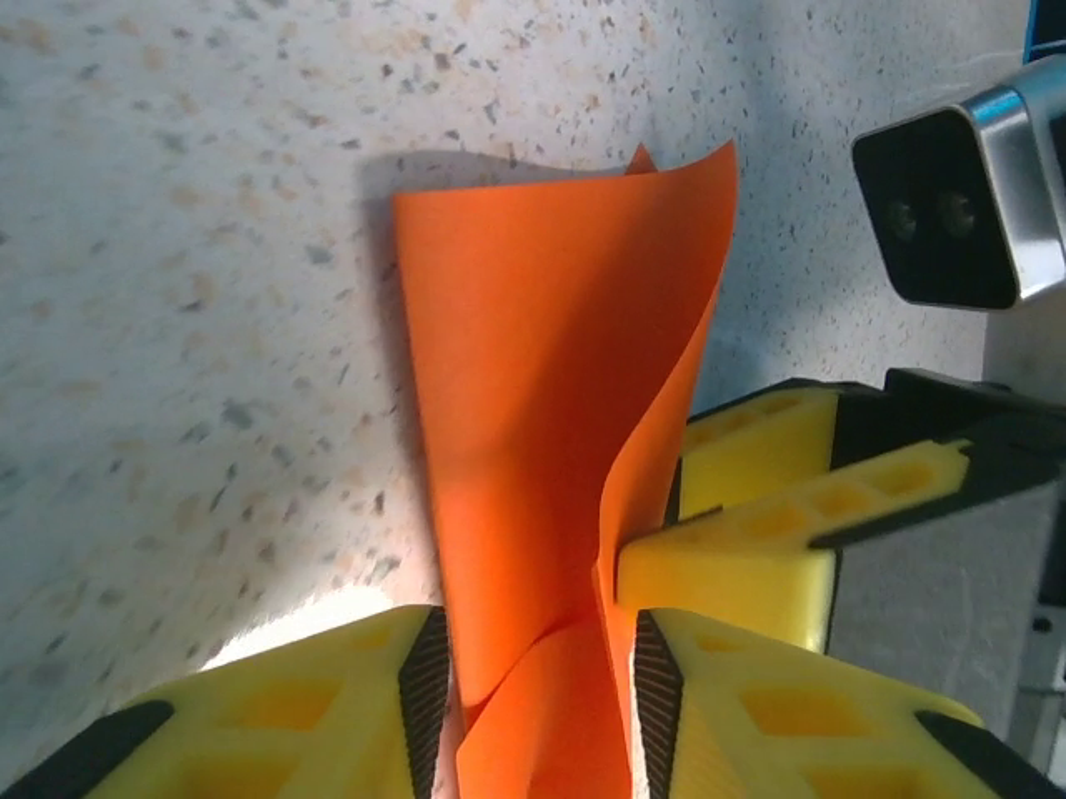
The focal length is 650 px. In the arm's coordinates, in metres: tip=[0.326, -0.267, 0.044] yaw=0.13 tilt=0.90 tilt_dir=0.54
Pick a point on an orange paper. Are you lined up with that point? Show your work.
Orange paper: at (560, 298)
Where the gripper would land if it went straight down: (398, 570)
Error right in the picture ≈ 0.035 m
Error up in the picture ≈ 0.048 m
Picture right, in the arm's axes = (cos(yaw), sin(yaw)) = (cos(0.13), sin(0.13)) = (0.992, 0.130)
Picture up, in the arm's axes = (-sin(yaw), cos(yaw)) = (-0.130, 0.992)
Move = error right × picture right + error up × picture up = 0.035 × (0.992, 0.130) + 0.048 × (-0.130, 0.992) = (0.028, 0.052) m
Goal = tip + move = (0.326, -0.267) + (0.028, 0.052) = (0.354, -0.215) m
Length of the move = √(0.028² + 0.052²) = 0.059 m
Lined up (within 0.02 m)? 0.059 ≥ 0.02, so no
